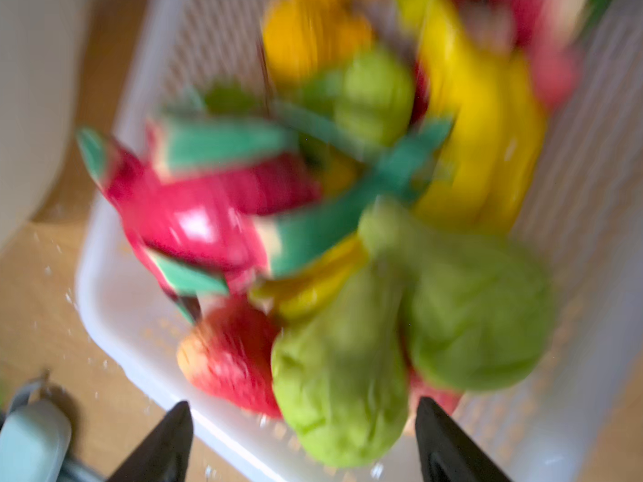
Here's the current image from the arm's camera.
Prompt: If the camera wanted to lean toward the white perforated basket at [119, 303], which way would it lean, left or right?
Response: left

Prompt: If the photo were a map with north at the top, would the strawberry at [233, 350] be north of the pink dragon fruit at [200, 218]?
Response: no

